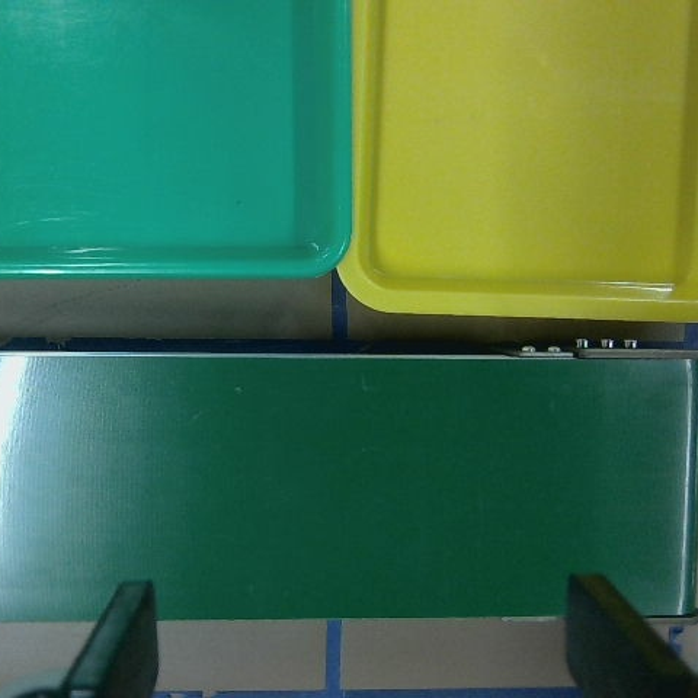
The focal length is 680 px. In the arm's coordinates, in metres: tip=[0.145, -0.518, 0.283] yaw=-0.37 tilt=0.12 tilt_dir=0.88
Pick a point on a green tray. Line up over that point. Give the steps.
Green tray: pixel (121, 137)
Spot straight below the gripper: (315, 454)
Error right in the image ≈ -0.115 m
Error up in the image ≈ 0.192 m
Image right, in the arm's axes = (cos(yaw), sin(yaw)) = (cos(-0.37), sin(-0.37)) = (0.932, -0.362)
Image up, in the arm's axes = (-sin(yaw), cos(yaw)) = (0.362, 0.932)
Move = error right × image right + error up × image up = -0.115 × (0.932, -0.362) + 0.192 × (0.362, 0.932) = (-0.038, 0.221) m
Target = tip + move = (0.145, -0.518) + (-0.038, 0.221) = (0.107, -0.297) m
Distance to move = √((-0.038)² + 0.221²) = 0.224 m
Lined up before moving (within 0.02 m)? 0.224 ≥ 0.02, so no
